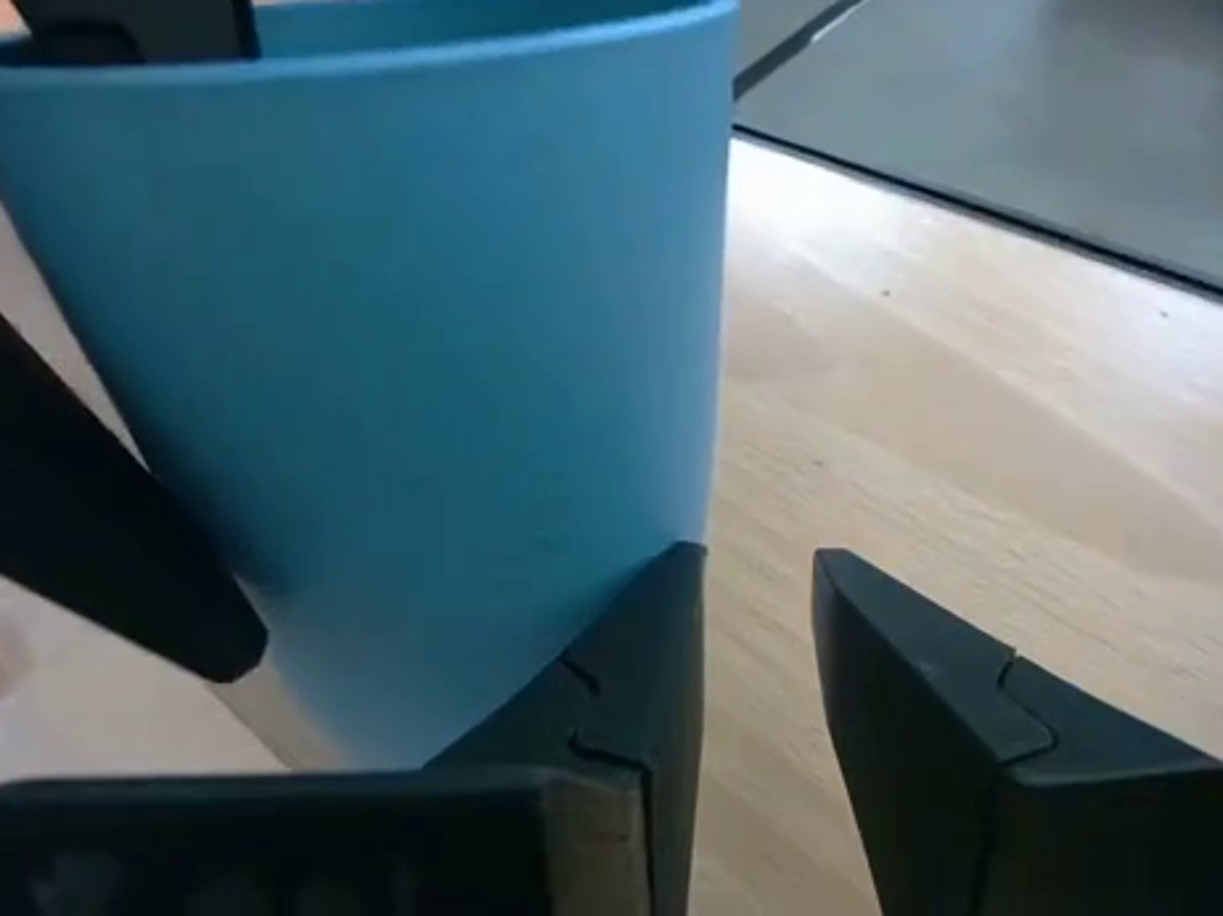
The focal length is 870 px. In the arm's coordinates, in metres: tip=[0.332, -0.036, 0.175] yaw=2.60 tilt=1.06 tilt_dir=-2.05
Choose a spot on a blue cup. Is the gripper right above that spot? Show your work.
Blue cup: at (371, 231)
Where the gripper would land: (787, 725)
Offset right in the picture ≈ -0.029 m
Offset up in the picture ≈ 0.000 m
Picture right, in the arm's axes = (cos(yaw), sin(yaw)) = (cos(2.60), sin(2.60)) = (-0.857, 0.516)
Picture up, in the arm's axes = (-sin(yaw), cos(yaw)) = (-0.516, -0.857)
Move = offset right × picture right + offset up × picture up = -0.029 × (-0.857, 0.516) + 0.000 × (-0.516, -0.857) = (0.025, -0.015) m
New position = tip + move = (0.332, -0.036) + (0.025, -0.015) = (0.357, -0.051) m
Length of the move = √(0.025² + (-0.015)²) = 0.029 m
Lined up (within 0.02 m)? 0.029 ≥ 0.02, so no
